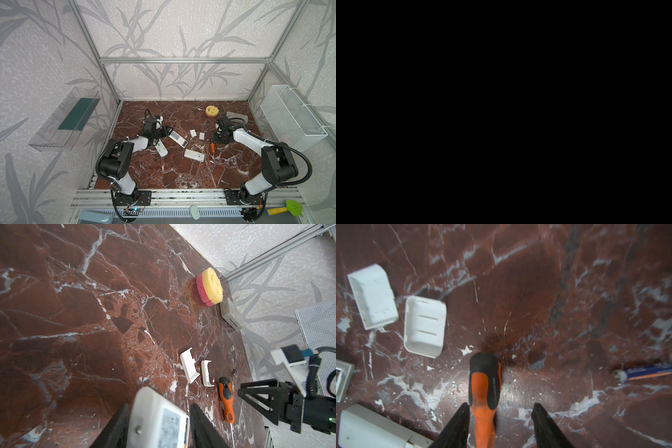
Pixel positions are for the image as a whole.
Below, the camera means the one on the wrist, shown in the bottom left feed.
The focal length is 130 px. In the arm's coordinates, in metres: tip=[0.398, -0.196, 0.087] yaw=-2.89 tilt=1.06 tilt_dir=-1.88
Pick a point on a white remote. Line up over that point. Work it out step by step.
White remote: at (156, 428)
Where the gripper would land: (159, 412)
Gap right in the picture ≈ -0.008 m
Gap up in the picture ≈ -0.007 m
Picture right, in the arm's axes = (cos(yaw), sin(yaw)) = (cos(-2.89), sin(-2.89)) = (-0.969, -0.249)
Picture up, in the arm's axes = (-sin(yaw), cos(yaw)) = (0.249, -0.969)
Move = gap right × picture right + gap up × picture up = -0.008 × (-0.969, -0.249) + (-0.007) × (0.249, -0.969) = (0.006, 0.009) m
New position = tip + move = (0.398, -0.196) + (0.006, 0.009) = (0.404, -0.187) m
Length of the move = √(0.006² + 0.009²) = 0.011 m
Lined up before moving (within 0.02 m)? 0.011 < 0.02, so yes
